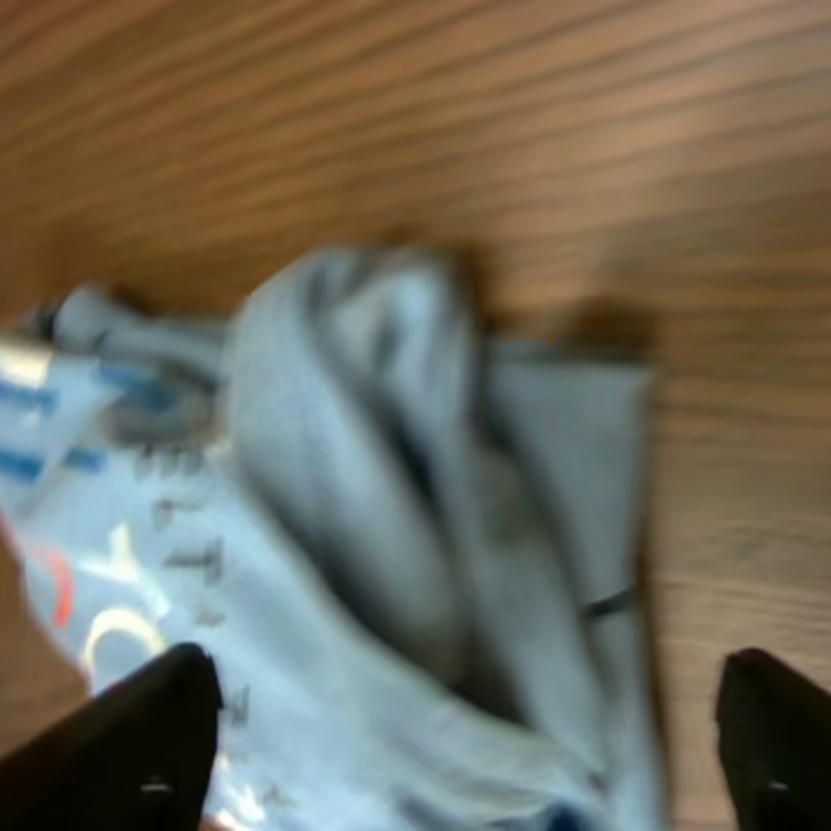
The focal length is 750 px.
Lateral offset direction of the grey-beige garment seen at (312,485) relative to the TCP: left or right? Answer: Left.
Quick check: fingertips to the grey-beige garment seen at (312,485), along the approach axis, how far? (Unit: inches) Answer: 2.8 inches.
